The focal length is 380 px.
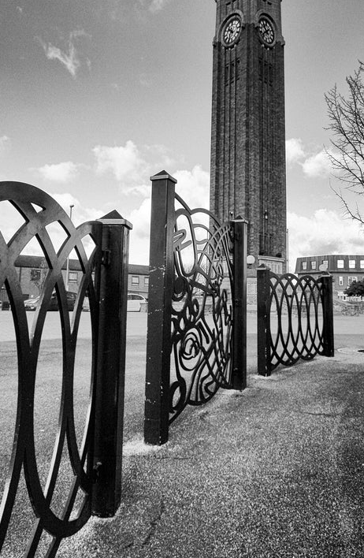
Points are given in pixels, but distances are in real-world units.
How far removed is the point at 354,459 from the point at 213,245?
2.10 m

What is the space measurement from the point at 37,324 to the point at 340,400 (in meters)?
3.23

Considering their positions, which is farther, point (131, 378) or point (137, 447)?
point (131, 378)

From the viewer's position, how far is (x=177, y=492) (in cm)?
199

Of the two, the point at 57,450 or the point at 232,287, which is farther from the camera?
the point at 232,287

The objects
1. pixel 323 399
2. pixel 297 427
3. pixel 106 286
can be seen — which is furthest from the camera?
pixel 323 399

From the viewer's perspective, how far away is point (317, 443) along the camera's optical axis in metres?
2.59

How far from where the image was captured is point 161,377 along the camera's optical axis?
98.9 inches

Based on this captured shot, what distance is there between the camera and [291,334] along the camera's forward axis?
5.86 metres

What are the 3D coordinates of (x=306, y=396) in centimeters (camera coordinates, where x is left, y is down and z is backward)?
(-126, 116, -377)

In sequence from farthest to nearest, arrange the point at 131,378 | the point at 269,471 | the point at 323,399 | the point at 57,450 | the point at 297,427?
the point at 131,378, the point at 323,399, the point at 297,427, the point at 269,471, the point at 57,450

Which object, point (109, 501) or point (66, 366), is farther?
point (109, 501)

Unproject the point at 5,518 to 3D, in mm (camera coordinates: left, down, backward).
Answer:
(489, 663, -1145)

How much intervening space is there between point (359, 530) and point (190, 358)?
5.53ft

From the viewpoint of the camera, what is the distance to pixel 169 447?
2.55 meters

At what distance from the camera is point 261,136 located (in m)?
37.6

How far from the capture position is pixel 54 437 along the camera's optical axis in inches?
113

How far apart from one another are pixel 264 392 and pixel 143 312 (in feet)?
81.6

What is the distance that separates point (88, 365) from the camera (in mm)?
5827

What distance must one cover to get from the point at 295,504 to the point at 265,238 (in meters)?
36.3

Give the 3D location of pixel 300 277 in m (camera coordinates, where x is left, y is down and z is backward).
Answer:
(-1.88, -0.03, -5.84)

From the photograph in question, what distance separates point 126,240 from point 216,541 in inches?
51.5

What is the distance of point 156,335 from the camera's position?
2504 millimetres
